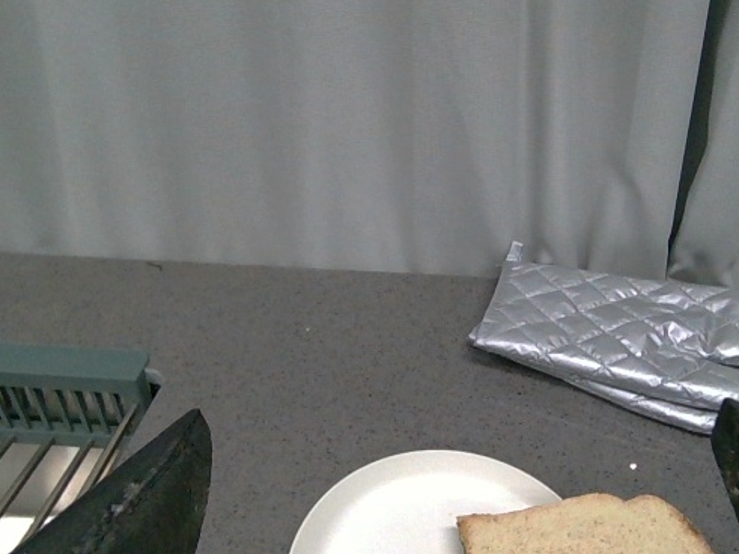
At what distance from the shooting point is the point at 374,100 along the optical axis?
1.869 feet

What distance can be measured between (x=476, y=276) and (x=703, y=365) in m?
0.25

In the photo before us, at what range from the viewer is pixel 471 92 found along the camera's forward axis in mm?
555

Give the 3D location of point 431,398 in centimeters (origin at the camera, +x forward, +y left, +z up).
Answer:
(48.7, -5.1, -10.0)

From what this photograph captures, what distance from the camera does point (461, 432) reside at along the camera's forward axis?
454 mm

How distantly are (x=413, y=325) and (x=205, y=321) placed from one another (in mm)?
199

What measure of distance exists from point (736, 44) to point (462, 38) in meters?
0.23

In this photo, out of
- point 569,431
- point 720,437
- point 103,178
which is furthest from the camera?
point 103,178

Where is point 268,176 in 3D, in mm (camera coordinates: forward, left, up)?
(619, 101, 100)

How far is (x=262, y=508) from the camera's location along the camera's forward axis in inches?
15.58

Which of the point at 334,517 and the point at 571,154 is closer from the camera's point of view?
the point at 334,517

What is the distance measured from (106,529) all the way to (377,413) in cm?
41.2

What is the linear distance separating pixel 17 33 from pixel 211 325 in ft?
1.04

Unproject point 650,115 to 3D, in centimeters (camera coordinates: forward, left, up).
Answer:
(53.7, -25.4, 14.6)

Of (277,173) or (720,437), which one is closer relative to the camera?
(720,437)

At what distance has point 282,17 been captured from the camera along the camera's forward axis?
0.54 m

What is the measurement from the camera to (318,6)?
1.758 feet

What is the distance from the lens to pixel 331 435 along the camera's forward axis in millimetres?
453

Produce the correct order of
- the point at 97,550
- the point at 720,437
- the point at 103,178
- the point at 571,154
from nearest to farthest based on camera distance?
1. the point at 97,550
2. the point at 720,437
3. the point at 571,154
4. the point at 103,178

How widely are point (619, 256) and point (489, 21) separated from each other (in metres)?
0.27

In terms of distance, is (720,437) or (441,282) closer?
(720,437)

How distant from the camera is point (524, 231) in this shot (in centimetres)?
62.3

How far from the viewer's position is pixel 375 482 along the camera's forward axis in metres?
0.40
